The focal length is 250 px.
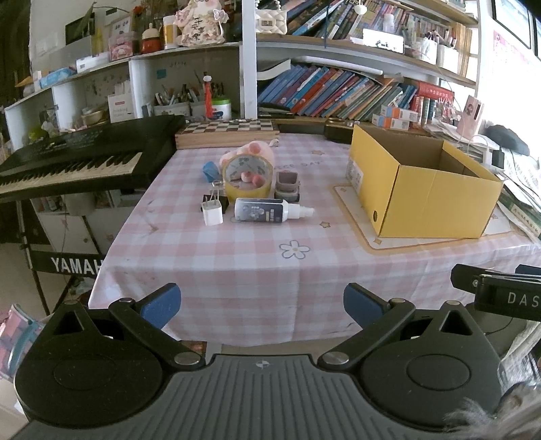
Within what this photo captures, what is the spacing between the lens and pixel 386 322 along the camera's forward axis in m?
0.075

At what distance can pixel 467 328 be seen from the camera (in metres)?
0.061

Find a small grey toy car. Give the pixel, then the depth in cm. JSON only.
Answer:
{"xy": [287, 184], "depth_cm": 42.7}

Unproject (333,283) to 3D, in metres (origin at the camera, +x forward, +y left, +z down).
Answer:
(0.325, -0.097, 0.078)

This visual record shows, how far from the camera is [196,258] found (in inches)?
12.59

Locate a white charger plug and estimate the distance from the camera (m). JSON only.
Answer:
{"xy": [212, 213], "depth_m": 0.368}

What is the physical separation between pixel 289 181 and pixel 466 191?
0.988 feet

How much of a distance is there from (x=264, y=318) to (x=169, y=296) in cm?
27.5

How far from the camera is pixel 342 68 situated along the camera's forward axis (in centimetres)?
73.4

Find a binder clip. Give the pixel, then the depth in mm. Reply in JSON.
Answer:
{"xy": [212, 196], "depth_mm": 411}

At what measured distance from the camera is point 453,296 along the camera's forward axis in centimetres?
37.7

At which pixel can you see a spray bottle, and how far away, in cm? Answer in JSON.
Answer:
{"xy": [266, 210], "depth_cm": 36.7}

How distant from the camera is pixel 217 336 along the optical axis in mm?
400

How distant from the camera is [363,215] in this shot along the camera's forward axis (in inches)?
15.73

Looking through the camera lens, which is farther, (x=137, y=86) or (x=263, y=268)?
(x=137, y=86)

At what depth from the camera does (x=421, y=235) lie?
0.345 metres

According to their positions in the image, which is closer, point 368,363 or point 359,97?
point 368,363

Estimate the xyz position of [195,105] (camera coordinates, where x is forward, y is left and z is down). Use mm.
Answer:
(876, 254, -463)

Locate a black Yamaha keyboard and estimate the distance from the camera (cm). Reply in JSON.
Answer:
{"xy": [74, 162], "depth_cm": 60.3}

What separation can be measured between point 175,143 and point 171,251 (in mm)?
443

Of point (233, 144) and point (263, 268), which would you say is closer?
point (263, 268)

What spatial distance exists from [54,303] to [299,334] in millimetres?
1392

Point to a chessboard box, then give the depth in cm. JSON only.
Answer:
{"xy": [226, 134], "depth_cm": 64.5}
